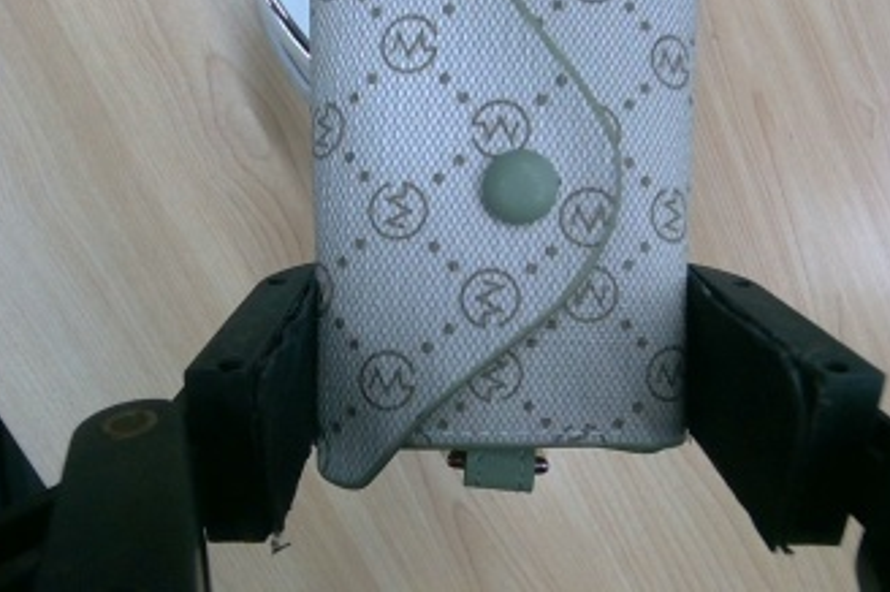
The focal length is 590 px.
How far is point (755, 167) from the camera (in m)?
0.293
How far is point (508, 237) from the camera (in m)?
0.086
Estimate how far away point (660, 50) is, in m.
0.086
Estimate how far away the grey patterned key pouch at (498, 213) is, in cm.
8.8
